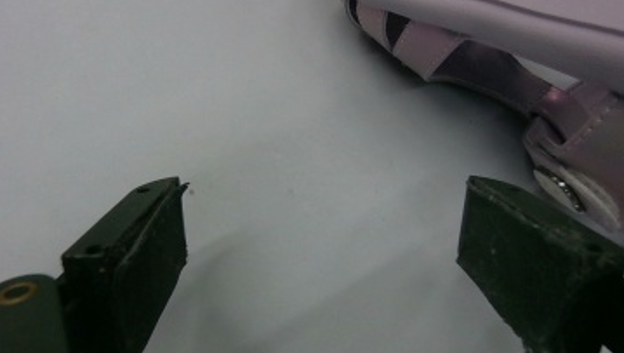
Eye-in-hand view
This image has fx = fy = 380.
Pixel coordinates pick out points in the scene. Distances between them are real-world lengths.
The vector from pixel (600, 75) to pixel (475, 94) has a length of 64 millimeters.
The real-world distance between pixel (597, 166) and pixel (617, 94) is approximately 20 millimeters.
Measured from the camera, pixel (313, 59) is 158 millimeters away.
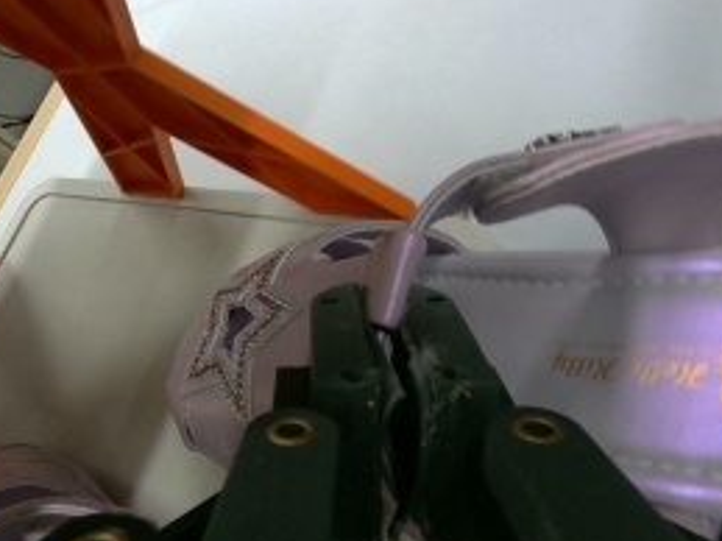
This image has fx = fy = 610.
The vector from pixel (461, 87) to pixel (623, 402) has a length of 144 millimeters.
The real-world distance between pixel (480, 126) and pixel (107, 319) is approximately 162 millimeters.
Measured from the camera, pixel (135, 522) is 58 millimeters away.
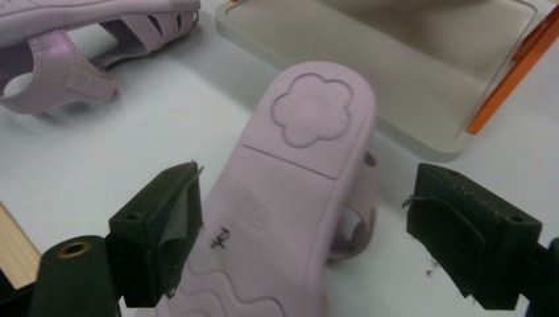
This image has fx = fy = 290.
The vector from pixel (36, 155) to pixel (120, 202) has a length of 72 millimeters.
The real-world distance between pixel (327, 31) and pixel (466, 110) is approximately 135 millimeters.
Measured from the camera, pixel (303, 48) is 247 millimeters away.
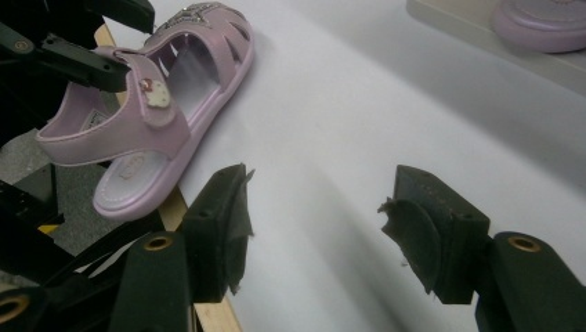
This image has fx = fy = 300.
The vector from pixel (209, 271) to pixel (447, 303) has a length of 57 millimeters.
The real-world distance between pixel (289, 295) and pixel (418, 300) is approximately 53 millimeters.
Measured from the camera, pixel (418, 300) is 119 millimeters away.
